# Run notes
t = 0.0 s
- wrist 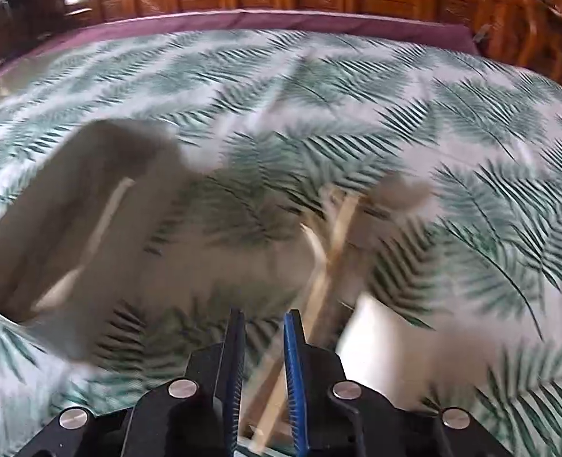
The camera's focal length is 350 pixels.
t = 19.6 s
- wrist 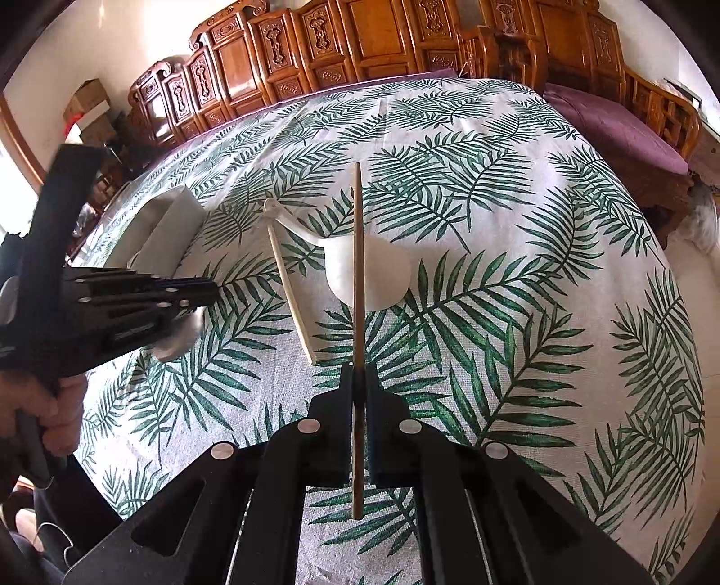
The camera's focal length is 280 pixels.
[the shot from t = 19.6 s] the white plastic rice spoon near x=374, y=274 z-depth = 17.6 centimeters
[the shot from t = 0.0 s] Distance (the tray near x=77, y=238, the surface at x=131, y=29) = 119.7 centimeters
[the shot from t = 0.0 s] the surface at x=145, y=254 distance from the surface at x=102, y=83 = 40.4 centimeters
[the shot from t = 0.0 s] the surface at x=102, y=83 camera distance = 50.2 centimeters
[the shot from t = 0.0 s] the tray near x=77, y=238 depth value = 27.5 centimeters
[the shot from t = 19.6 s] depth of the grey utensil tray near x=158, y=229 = 24.3 centimeters
